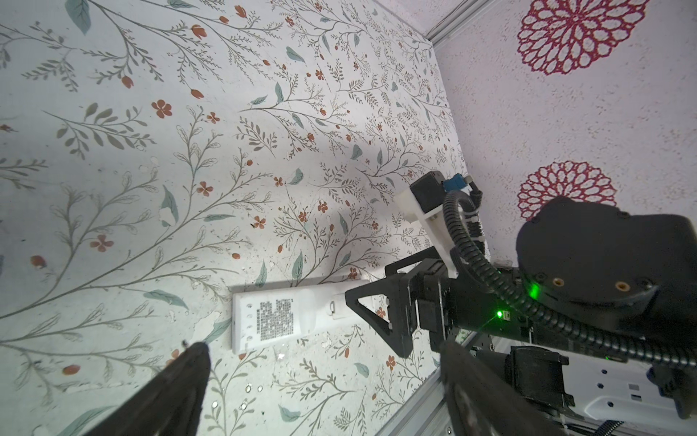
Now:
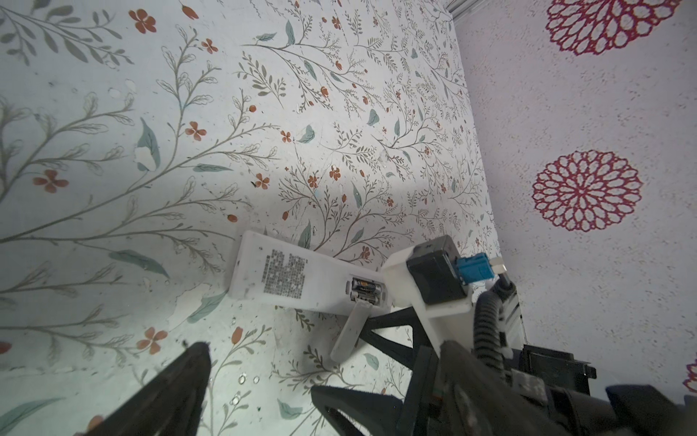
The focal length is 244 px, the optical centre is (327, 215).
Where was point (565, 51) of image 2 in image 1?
[536, 72]
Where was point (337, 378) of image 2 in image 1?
[330, 386]
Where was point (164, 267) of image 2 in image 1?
[184, 300]
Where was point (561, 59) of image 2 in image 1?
[533, 78]
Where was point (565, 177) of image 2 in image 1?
[546, 186]
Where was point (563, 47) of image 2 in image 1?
[534, 68]
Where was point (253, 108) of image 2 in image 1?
[250, 162]
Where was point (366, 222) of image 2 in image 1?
[352, 246]
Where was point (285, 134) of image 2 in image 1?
[278, 179]
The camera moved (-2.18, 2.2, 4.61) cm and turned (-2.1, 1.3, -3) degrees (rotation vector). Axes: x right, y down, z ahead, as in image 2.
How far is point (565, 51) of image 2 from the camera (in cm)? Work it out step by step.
In image 1: (536, 72)
Lens distortion: small, but non-square pixels can throw off triangulation
Estimated depth ≈ 54.9 cm
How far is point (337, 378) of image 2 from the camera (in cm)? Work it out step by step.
In image 1: (330, 386)
Lens distortion: small, but non-square pixels can throw off triangulation
Estimated depth ≈ 24.0 cm
